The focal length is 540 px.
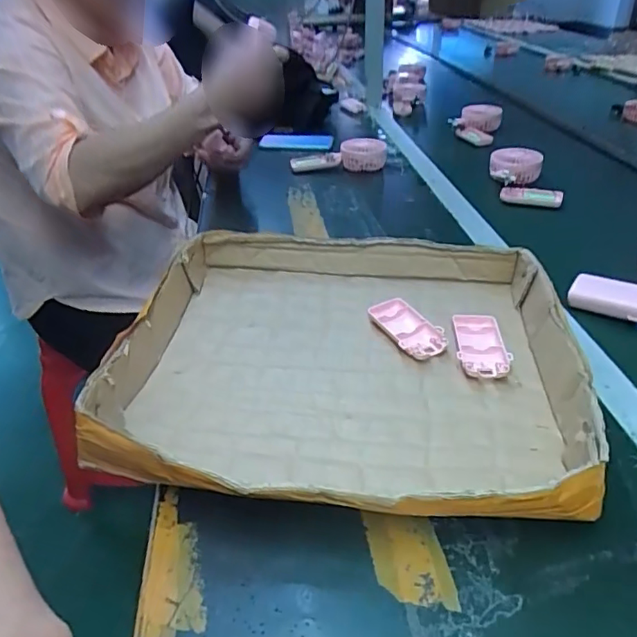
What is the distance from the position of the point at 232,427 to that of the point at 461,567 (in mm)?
217

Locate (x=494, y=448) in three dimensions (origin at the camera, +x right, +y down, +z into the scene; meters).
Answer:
(0.147, 0.108, 0.449)

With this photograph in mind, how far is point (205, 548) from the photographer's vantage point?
38.8 cm

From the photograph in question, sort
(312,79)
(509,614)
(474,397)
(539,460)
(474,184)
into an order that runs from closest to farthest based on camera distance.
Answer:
(509,614) → (539,460) → (474,397) → (474,184) → (312,79)

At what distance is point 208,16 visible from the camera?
183.6 centimetres

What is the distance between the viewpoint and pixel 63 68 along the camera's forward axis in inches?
30.41

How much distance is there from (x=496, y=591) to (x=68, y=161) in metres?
0.69

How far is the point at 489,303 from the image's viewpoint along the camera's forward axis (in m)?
0.65

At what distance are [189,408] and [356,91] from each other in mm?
1537

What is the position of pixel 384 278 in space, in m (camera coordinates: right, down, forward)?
(0.085, -0.051, 0.688)

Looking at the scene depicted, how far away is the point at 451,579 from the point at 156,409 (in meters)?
0.29

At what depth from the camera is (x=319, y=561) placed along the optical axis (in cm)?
37.9

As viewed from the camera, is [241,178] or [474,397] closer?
[474,397]

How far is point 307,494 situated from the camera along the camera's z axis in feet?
1.19

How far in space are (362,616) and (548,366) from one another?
0.29 meters

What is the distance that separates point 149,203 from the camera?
0.99 metres

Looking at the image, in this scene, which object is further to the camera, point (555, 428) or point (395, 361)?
point (395, 361)

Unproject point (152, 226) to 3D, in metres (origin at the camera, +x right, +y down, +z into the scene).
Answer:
(-0.315, -0.176, 1.022)

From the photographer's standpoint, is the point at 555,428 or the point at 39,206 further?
the point at 39,206

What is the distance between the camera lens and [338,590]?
0.36m

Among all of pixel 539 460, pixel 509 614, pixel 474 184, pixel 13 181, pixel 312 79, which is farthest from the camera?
pixel 312 79

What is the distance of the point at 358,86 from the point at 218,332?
4.695ft

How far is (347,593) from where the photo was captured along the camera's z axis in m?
0.36
